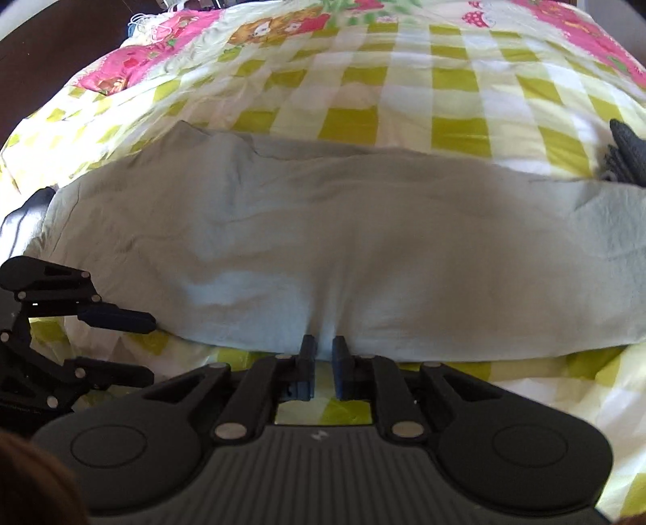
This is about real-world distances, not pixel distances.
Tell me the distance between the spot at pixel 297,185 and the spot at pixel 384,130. Approximately 10 cm.
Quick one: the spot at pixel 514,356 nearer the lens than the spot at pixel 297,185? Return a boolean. True
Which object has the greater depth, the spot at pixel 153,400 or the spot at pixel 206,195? The spot at pixel 206,195.
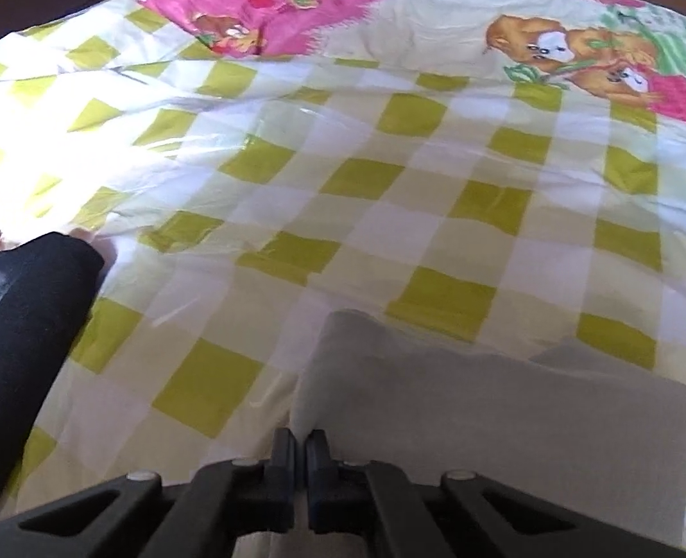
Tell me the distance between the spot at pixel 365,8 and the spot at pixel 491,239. Approximately 62 cm.
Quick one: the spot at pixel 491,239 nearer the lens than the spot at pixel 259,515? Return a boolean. False
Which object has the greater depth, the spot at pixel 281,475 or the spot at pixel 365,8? The spot at pixel 365,8.
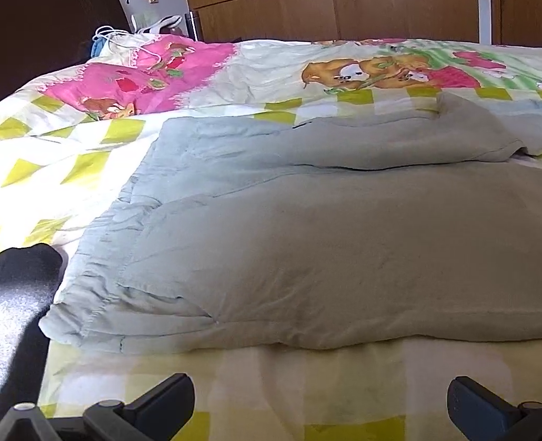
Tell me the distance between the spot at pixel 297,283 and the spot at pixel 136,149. Approximately 34 cm.
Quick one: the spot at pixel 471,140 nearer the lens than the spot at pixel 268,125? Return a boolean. True
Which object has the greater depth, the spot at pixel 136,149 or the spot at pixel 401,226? The spot at pixel 136,149.
